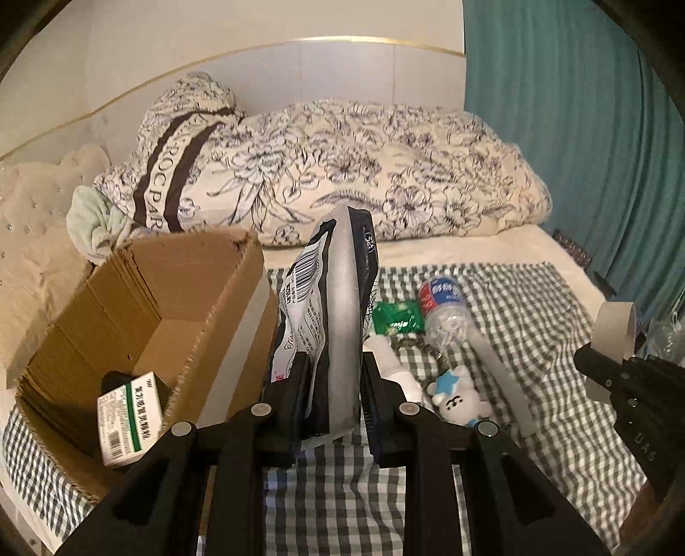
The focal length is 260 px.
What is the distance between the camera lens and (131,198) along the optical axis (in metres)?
0.421

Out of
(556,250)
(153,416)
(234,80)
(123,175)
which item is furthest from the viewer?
(234,80)

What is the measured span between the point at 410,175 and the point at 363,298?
1.555 feet

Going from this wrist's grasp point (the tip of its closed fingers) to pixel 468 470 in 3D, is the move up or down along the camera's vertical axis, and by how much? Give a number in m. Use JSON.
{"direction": "down", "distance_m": 0.019}

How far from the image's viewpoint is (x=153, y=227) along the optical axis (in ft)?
1.492

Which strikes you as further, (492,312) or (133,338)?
(492,312)

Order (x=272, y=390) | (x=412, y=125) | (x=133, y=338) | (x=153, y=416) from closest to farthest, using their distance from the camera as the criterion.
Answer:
(x=272, y=390)
(x=153, y=416)
(x=133, y=338)
(x=412, y=125)

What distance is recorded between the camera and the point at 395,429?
0.240ft

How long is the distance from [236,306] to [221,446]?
15.1 cm

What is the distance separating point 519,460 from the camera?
0.048 metres

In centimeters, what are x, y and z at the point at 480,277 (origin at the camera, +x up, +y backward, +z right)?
(2.8, -40.8, 25.8)

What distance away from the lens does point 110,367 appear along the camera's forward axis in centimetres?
25.0

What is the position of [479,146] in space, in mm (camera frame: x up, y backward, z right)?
(386, -533, 386)

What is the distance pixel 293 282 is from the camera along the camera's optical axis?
5.40 inches

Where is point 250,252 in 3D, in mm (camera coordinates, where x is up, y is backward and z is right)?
(39, -236, -76)

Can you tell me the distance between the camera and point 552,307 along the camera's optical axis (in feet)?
1.108

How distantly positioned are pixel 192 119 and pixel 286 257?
0.423 metres

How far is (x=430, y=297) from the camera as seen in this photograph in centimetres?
32.8

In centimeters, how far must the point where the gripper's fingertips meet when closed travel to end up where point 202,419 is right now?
9.5

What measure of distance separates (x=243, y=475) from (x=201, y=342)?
123 millimetres

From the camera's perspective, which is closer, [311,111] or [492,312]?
[492,312]

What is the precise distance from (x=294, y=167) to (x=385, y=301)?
0.301 m

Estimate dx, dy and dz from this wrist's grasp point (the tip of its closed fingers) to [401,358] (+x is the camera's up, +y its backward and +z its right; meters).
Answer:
(-0.047, -0.188, 0.088)

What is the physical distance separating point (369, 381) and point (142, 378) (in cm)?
21.2

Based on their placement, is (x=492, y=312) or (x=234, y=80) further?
(x=234, y=80)

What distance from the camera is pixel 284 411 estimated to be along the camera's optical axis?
8.0 centimetres

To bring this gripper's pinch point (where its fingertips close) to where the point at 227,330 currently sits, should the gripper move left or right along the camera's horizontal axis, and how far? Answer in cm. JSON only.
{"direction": "left", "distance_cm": 7.8}
